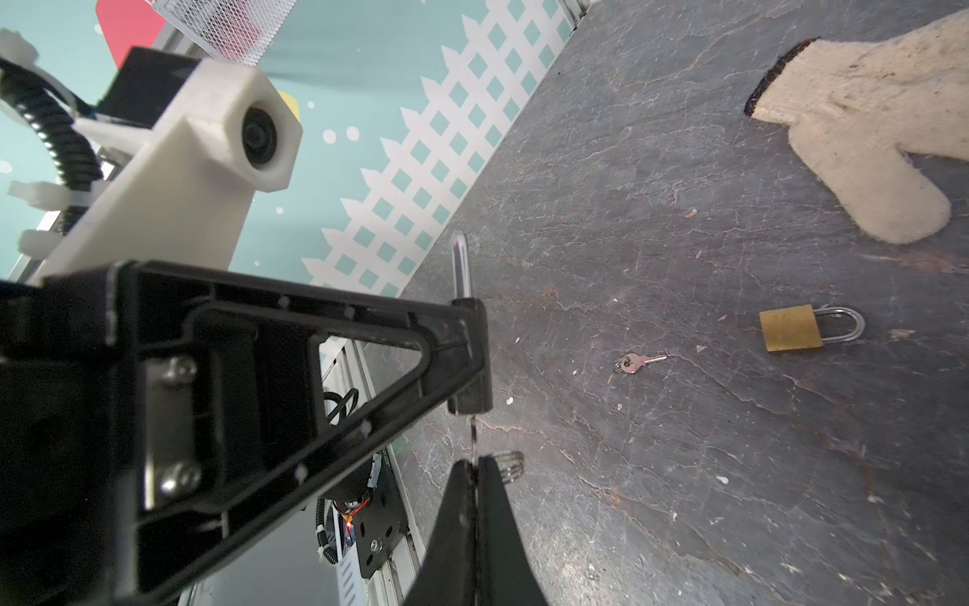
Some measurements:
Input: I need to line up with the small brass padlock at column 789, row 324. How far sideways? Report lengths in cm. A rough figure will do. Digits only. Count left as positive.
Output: -18
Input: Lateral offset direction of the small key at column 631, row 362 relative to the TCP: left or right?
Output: right
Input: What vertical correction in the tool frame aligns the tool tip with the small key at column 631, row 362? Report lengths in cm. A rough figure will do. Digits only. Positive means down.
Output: 8
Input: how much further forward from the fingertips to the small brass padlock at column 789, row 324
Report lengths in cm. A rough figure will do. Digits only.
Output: 10
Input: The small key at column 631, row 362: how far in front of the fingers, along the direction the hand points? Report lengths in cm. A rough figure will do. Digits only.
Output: 15
